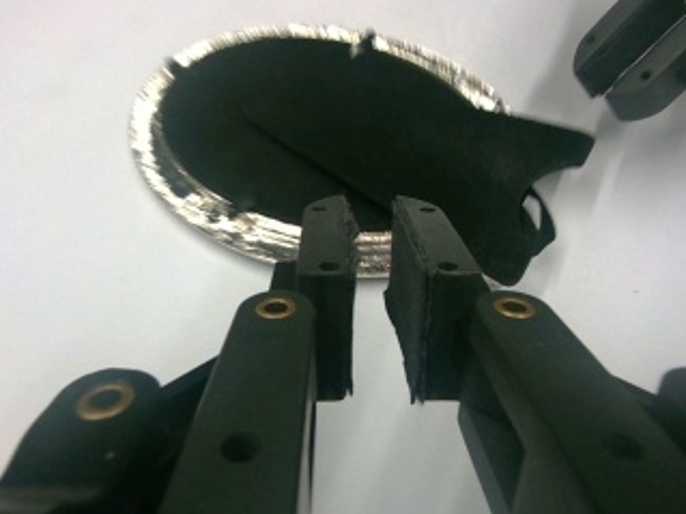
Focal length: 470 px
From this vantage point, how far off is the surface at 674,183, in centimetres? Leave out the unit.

17.3

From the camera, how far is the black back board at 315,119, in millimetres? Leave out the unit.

200

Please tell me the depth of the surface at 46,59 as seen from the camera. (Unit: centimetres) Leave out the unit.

25.4

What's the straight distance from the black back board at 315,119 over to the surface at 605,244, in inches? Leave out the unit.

4.8

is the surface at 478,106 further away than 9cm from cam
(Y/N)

Y.

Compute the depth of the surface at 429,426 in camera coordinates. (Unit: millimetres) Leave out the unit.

138

